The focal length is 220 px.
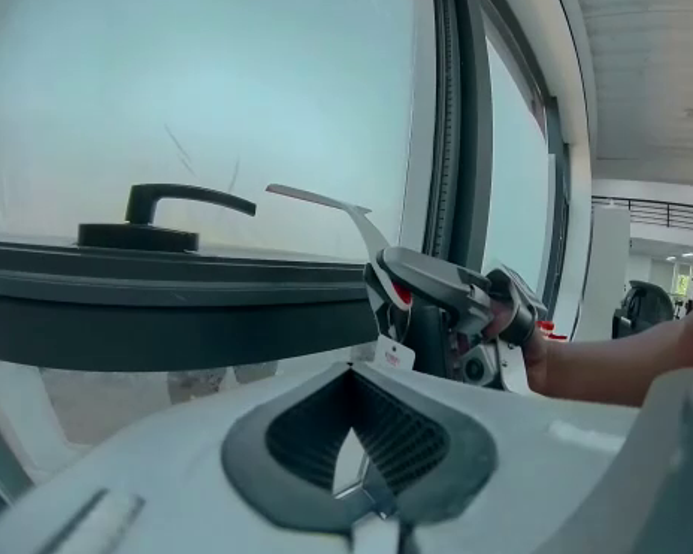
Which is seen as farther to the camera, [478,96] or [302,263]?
[478,96]

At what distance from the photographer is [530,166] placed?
89.1 centimetres

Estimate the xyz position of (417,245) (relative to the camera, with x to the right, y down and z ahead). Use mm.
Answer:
(122, -53, 374)

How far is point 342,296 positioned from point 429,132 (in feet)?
1.064

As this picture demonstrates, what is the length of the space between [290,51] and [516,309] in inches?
15.55

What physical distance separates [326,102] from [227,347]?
1.085 feet

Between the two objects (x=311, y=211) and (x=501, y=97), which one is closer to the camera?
(x=311, y=211)

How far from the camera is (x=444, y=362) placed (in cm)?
17.9

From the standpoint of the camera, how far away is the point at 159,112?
15.7 centimetres

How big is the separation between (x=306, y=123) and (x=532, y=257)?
146.7 centimetres

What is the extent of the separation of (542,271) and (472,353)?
1.865 meters

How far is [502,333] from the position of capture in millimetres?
155

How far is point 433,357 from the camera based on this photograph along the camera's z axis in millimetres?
183

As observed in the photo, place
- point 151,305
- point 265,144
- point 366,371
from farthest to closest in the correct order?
1. point 265,144
2. point 151,305
3. point 366,371

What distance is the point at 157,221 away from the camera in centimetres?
17.5

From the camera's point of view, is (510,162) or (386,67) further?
(510,162)

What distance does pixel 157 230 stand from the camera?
168mm

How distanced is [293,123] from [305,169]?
6.3 cm

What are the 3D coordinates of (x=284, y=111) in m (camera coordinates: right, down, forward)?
(-0.079, -0.208, 0.234)

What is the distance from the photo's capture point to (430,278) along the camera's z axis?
0.175m

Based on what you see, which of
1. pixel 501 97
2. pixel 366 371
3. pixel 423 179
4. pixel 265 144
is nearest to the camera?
pixel 366 371

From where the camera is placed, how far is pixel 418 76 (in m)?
0.330

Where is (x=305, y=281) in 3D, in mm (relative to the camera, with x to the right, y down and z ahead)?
(-44, 5, 241)
